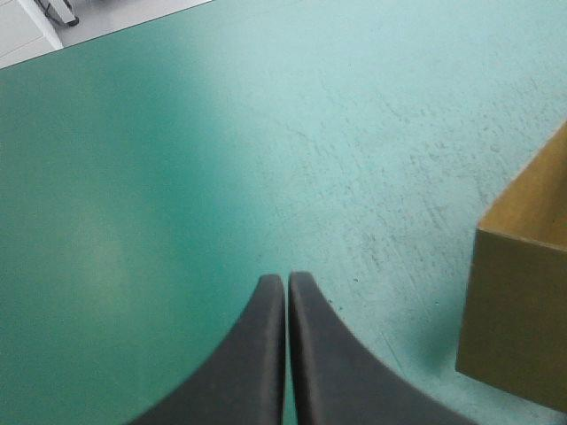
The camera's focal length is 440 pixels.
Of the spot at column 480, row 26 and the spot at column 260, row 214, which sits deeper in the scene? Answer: The spot at column 480, row 26.
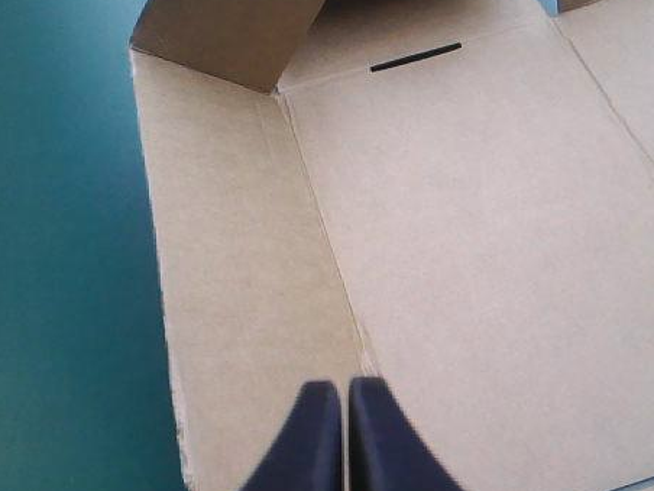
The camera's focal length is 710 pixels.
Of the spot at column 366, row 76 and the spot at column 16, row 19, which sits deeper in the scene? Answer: The spot at column 16, row 19.
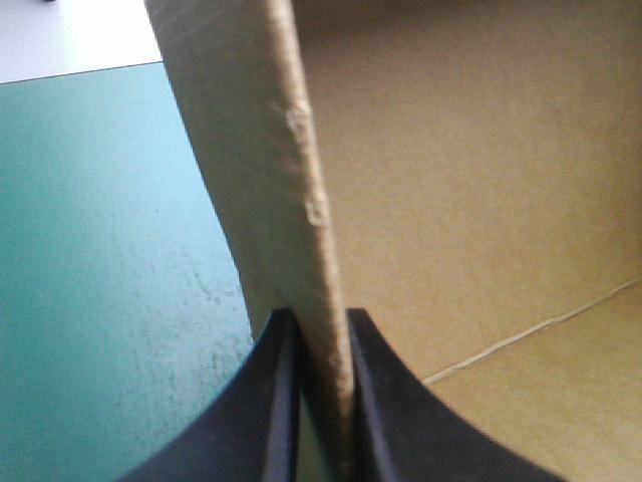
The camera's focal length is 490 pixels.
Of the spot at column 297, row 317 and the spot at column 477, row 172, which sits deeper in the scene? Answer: The spot at column 477, row 172.
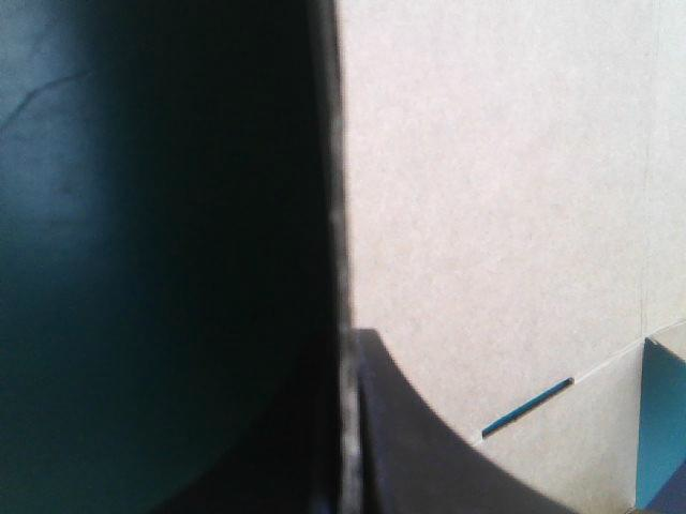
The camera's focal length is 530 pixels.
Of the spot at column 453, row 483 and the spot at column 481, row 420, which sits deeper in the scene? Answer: The spot at column 481, row 420.
